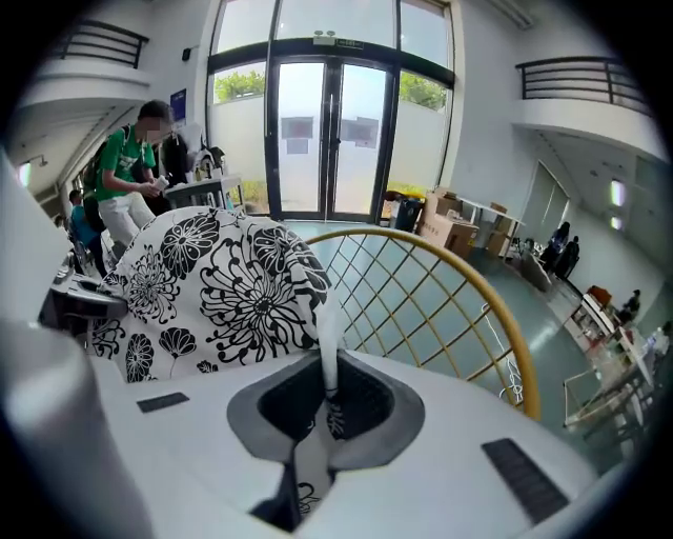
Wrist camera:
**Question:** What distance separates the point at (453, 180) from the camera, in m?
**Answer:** about 1.804 m

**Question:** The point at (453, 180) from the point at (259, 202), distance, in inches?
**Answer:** about 116.2 in

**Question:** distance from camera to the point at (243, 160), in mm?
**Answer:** about 1817 mm

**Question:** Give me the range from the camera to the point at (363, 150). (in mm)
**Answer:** about 1857 mm

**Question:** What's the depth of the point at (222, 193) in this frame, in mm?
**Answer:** about 1119 mm

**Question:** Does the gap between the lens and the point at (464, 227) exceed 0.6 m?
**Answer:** yep

